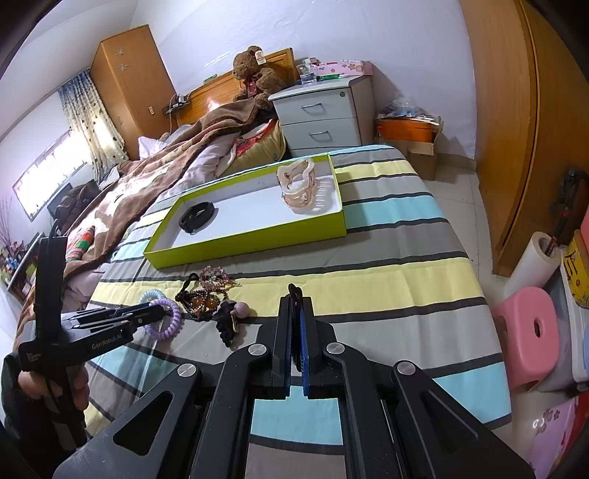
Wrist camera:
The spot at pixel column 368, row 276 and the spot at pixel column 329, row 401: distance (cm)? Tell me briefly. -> Somewhere around 11.1 cm.
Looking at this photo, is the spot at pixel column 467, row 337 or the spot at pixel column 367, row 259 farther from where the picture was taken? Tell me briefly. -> The farther one is the spot at pixel column 367, row 259.
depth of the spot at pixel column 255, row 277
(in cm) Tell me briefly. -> Roughly 23.0 cm.
